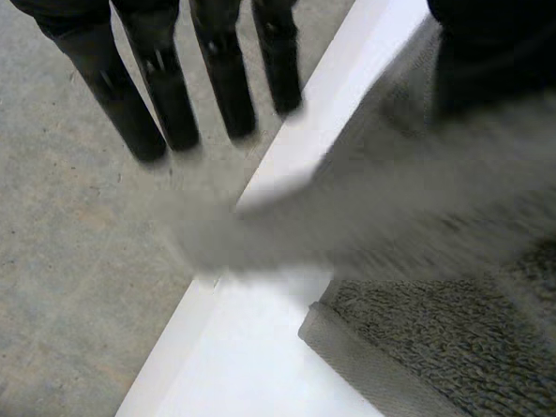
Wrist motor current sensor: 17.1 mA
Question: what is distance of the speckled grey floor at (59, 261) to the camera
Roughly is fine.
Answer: Roughly 45 centimeters.

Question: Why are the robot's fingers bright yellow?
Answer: They aren't yellow; they're black.

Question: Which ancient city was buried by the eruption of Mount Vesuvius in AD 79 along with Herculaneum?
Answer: Pompeii

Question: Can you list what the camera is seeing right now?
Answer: I can see black robot fingers, grey fabric, a white surface and a mottled grey floor.

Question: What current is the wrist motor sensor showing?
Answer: The wrist motor current sensor reads 17.1 mA.

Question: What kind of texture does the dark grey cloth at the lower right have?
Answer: Fuzzy, looped pile

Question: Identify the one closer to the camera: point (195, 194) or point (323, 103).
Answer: Looks like point (323, 103).

